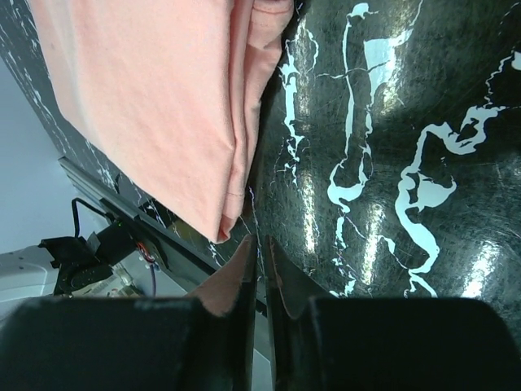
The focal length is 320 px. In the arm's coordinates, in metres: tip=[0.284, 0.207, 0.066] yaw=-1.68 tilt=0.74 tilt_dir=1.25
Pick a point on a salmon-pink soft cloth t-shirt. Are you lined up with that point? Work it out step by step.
Salmon-pink soft cloth t-shirt: at (159, 81)
Going straight down, the gripper lands at: (329, 181)
Error right in the picture ≈ -0.109 m
Error up in the picture ≈ 0.039 m
Picture right, in the arm's axes = (cos(yaw), sin(yaw)) = (cos(-1.68), sin(-1.68)) = (-0.109, -0.994)
Picture up, in the arm's axes = (-sin(yaw), cos(yaw)) = (0.994, -0.109)
Move = error right × picture right + error up × picture up = -0.109 × (-0.109, -0.994) + 0.039 × (0.994, -0.109) = (0.051, 0.104) m
Goal = tip + move = (0.284, 0.207) + (0.051, 0.104) = (0.335, 0.311) m
Length of the move = √(0.051² + 0.104²) = 0.116 m
Lined up (within 0.02 m)? 0.116 ≥ 0.02, so no
